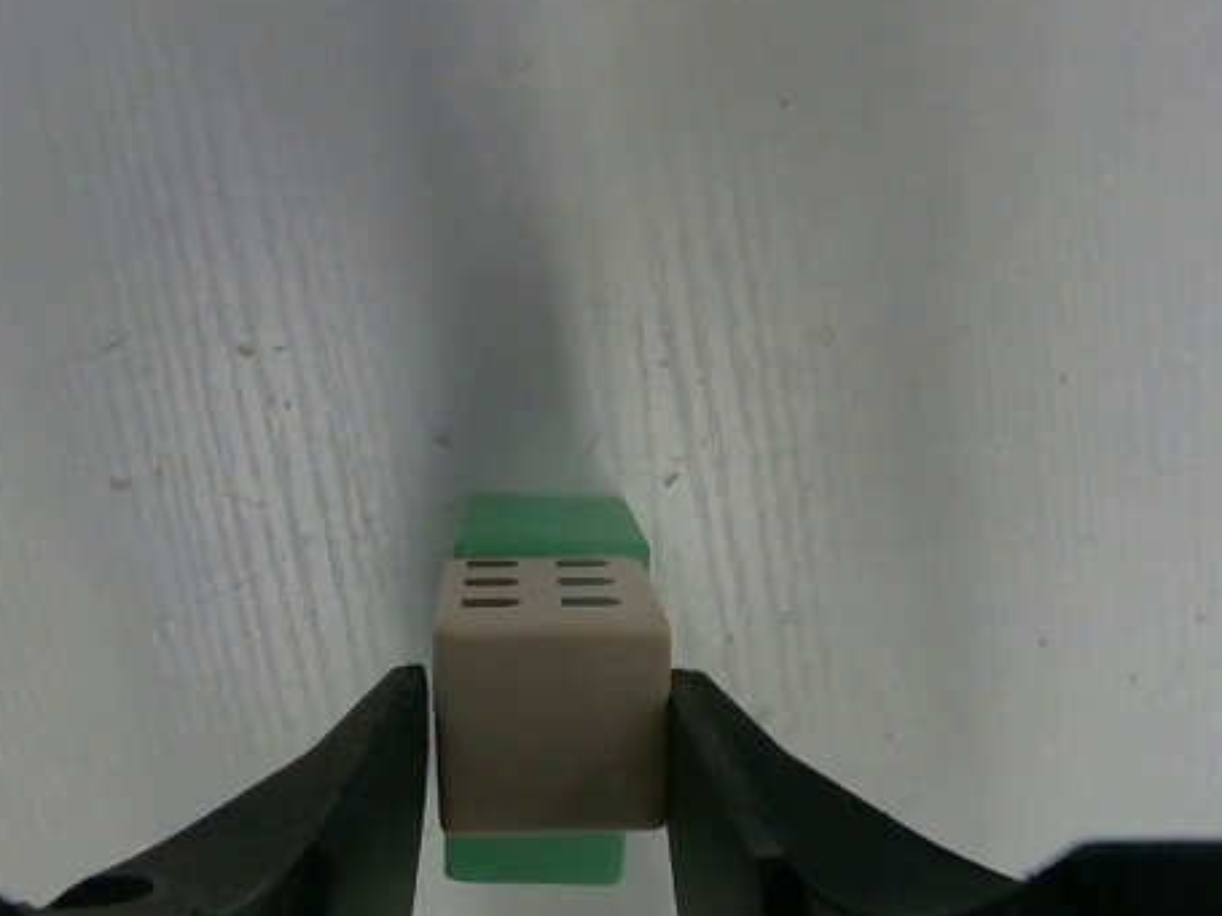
Query: Which has the lower depth value, the tan cube or the green block at x=500, y=525?
Result: tan cube
Query: teleop here, will the tan cube fit between the pads at 4 centimeters open? Answer yes or no.
Result: Yes.
Query: I'd like to know the distance between the tan cube at x=549, y=646 and the green block at x=500, y=525. (Unit: centimeters) Just the number.
Result: 4.7
